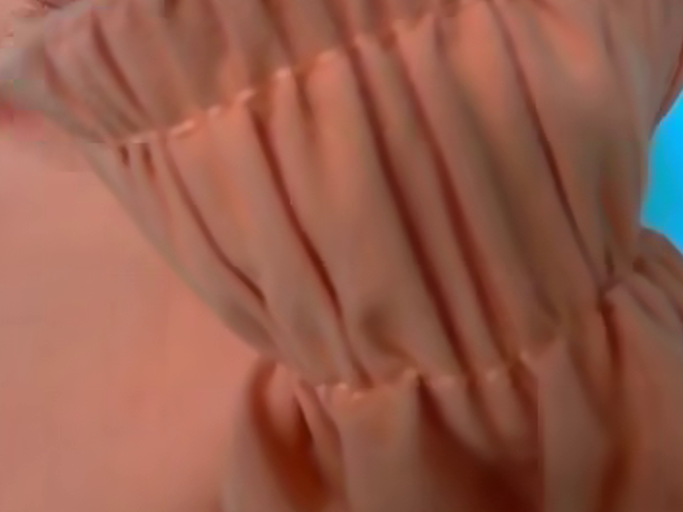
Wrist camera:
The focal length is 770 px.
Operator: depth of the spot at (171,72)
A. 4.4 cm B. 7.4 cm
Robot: B.
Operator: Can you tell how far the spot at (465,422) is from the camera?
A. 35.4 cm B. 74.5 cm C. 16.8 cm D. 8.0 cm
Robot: D.
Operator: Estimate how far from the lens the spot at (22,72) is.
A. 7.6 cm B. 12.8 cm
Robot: A.
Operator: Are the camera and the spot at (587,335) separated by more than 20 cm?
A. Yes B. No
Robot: B.
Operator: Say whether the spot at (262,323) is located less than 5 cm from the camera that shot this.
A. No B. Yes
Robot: A.
